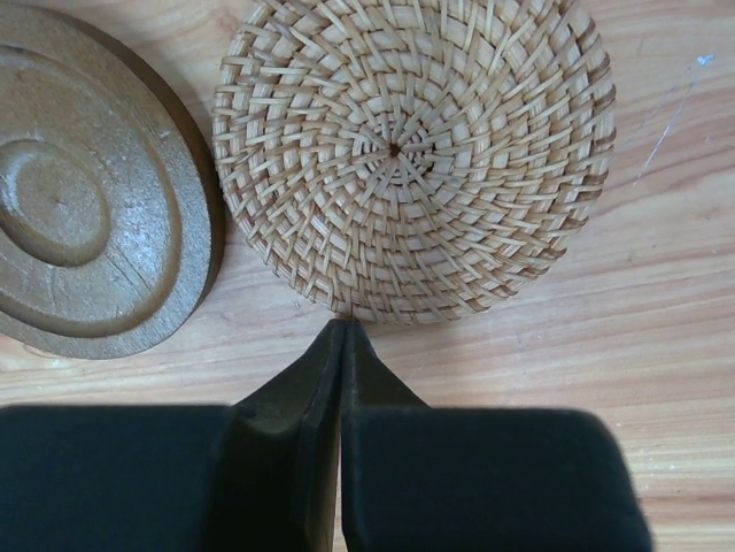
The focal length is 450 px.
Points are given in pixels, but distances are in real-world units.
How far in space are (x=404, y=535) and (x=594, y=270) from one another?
125mm

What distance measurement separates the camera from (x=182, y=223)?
0.131 metres

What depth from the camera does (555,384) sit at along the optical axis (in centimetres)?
15.0

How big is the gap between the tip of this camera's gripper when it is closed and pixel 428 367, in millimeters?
32

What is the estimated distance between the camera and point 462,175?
0.118 metres

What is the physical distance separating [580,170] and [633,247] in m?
0.034

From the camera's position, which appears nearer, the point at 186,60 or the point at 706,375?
the point at 186,60

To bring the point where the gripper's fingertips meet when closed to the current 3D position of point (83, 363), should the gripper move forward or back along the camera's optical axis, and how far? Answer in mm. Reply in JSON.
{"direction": "forward", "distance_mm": 24}

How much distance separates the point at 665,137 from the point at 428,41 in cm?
6.7

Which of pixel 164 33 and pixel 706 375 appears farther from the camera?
pixel 706 375

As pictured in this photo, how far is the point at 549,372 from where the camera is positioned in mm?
149

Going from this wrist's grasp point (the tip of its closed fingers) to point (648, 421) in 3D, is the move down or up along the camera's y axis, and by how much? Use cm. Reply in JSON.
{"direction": "down", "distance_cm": 3.1}

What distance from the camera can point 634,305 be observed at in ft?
0.444

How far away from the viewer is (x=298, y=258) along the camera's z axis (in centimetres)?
13.3

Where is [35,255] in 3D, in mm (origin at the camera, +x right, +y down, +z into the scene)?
(-108, -6, 145)

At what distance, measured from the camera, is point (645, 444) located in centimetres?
15.6

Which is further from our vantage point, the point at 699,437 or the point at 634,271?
the point at 699,437

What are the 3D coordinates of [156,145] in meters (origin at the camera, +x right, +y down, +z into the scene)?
(-0.057, -0.035, 0.122)

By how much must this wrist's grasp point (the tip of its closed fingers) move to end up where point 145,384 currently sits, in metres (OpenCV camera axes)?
(-0.079, 0.024, 0.024)

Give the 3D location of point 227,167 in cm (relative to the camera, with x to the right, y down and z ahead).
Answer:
(-3.8, -3.0, 12.5)

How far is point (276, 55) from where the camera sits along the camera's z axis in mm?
112

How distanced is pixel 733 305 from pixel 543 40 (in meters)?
0.097

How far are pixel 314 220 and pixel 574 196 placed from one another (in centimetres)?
7.0

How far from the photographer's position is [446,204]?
0.122 metres

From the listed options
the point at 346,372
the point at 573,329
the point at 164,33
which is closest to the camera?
the point at 346,372

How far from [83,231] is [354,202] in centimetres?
8.8

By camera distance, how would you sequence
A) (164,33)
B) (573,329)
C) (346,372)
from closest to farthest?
(346,372), (164,33), (573,329)
